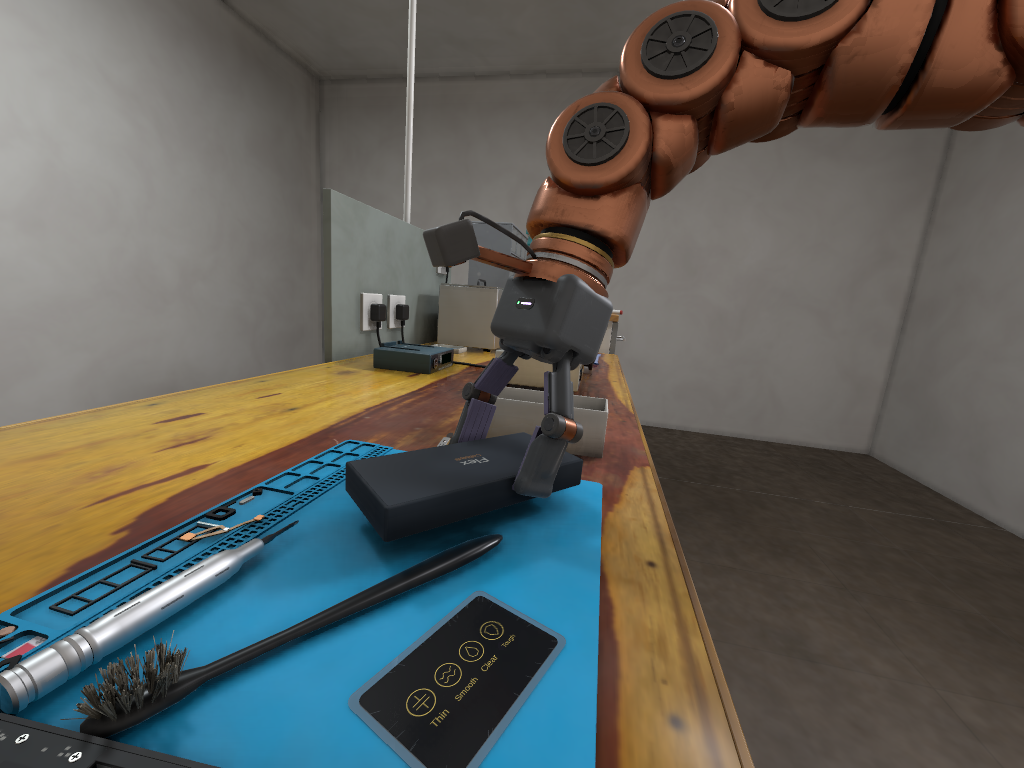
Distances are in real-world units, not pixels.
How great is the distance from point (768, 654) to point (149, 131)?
362.7cm

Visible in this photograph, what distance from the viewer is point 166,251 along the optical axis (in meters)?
2.430

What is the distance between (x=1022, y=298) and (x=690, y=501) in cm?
197.3

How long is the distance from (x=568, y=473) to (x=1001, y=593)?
2.258 metres

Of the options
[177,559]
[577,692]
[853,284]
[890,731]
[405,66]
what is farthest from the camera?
[405,66]

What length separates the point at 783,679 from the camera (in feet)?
3.542

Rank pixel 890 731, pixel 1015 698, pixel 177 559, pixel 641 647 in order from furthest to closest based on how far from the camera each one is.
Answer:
pixel 1015 698
pixel 890 731
pixel 177 559
pixel 641 647

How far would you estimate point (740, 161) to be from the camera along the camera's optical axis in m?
2.936

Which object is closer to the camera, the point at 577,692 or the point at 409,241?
the point at 577,692

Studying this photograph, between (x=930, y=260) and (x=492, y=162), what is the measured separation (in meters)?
3.110

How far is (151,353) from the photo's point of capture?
2.415 meters

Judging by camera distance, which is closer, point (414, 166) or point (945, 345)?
point (945, 345)

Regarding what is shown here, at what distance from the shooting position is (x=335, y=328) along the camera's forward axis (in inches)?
33.06

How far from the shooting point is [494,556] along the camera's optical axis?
0.242 metres

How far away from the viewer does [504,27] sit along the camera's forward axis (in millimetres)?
2615

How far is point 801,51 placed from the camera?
0.238m

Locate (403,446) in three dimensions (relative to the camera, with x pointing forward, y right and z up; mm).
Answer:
(410, -107, -62)

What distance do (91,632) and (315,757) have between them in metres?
0.100

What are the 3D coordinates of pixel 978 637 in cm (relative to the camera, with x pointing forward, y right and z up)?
(128.8, 145.2, -78.9)

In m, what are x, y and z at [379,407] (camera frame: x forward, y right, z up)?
(0.540, -0.173, -0.031)

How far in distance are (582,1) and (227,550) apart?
314.4cm

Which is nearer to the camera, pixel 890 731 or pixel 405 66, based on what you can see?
pixel 890 731

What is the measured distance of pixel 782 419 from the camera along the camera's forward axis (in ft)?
10.410
